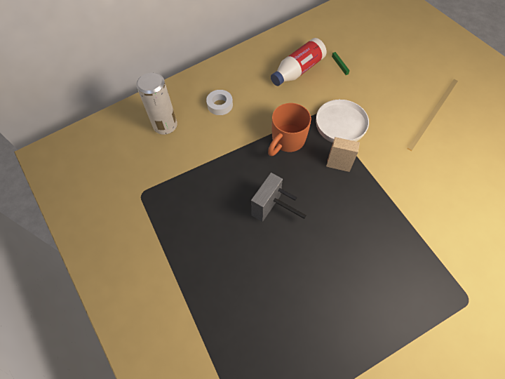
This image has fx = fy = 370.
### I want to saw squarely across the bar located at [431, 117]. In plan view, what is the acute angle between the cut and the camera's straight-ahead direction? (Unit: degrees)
Roughly 53 deg

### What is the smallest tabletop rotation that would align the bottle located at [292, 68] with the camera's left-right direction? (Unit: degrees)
Roughly 44 deg

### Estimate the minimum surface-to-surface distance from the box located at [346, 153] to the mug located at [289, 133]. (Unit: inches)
Roughly 2.2 inches

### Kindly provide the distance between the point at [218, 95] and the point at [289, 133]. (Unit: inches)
Roughly 8.4 inches

